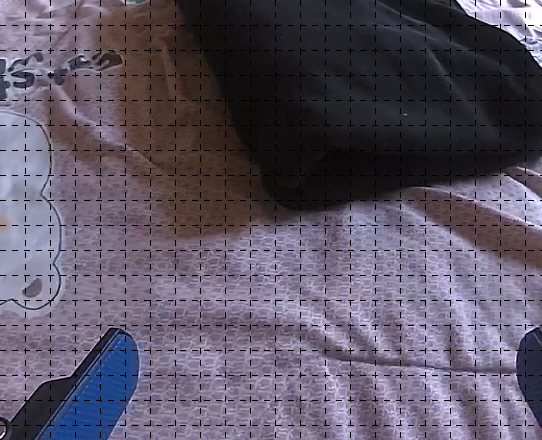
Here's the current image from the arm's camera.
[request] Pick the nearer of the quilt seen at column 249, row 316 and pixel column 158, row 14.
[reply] The quilt seen at column 249, row 316
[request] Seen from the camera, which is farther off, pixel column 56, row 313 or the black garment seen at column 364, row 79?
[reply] The black garment seen at column 364, row 79
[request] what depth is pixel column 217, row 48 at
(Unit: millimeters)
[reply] 244 mm
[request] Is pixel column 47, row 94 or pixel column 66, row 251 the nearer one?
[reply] Pixel column 66, row 251
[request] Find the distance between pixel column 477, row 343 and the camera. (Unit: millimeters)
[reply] 189 mm
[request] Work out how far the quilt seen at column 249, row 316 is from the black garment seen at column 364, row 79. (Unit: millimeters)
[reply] 122 mm
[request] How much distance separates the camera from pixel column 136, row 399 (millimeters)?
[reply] 156 mm
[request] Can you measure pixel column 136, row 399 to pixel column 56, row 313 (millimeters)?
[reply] 49 mm
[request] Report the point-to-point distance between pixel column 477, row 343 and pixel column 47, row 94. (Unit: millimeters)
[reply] 275 mm
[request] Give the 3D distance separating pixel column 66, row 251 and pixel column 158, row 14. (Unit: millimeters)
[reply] 218 mm
